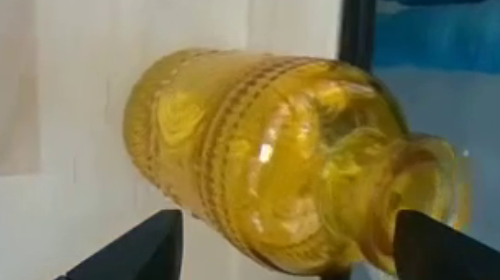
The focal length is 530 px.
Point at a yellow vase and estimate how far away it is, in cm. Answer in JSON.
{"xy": [268, 138], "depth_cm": 13.3}
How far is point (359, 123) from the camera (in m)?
0.135
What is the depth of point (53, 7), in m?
0.191
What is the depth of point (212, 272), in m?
0.250
